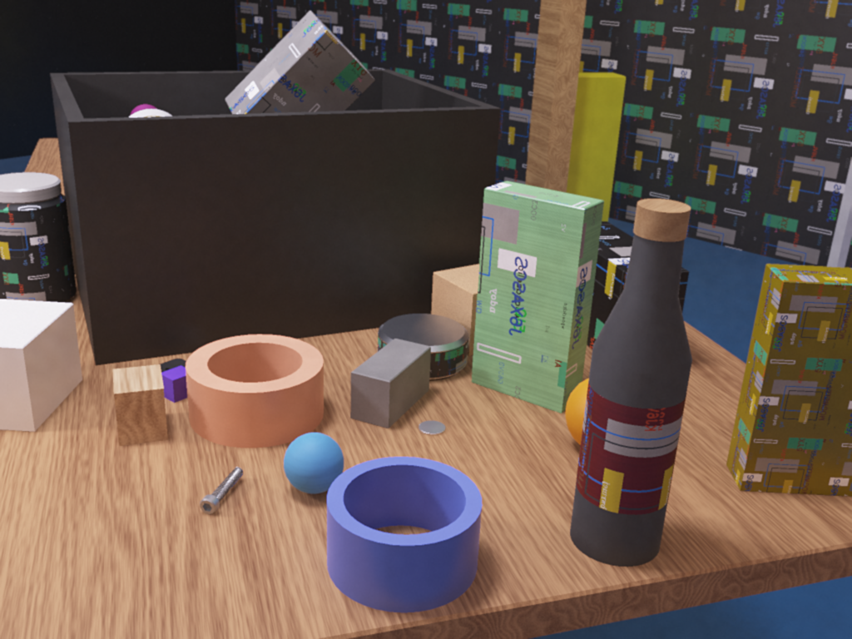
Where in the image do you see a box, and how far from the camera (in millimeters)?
[535,292], 737 millimeters

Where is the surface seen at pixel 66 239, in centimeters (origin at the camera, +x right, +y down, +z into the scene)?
(-37.3, -8.3, 91.8)

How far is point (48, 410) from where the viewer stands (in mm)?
715

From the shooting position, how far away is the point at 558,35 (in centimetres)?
260.2

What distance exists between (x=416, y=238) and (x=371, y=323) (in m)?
0.098

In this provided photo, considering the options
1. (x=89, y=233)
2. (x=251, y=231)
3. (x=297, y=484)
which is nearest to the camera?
(x=297, y=484)

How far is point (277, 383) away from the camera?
684 millimetres

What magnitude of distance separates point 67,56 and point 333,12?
127.4cm

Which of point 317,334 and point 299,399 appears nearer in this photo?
point 299,399

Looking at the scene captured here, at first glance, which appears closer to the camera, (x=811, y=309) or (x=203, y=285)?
(x=811, y=309)

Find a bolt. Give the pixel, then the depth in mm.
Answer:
[220,492], 613 mm

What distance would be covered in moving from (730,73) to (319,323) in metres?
2.669

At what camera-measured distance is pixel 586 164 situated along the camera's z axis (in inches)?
116.38

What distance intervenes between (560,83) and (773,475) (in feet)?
7.143

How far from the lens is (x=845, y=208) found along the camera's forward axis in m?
2.959

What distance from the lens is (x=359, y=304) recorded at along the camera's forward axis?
2.934 ft

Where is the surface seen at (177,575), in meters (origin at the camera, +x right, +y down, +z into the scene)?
(-0.153, 0.157, 0.545)

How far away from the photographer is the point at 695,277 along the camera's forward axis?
116.31 inches

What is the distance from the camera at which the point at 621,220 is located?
3557mm
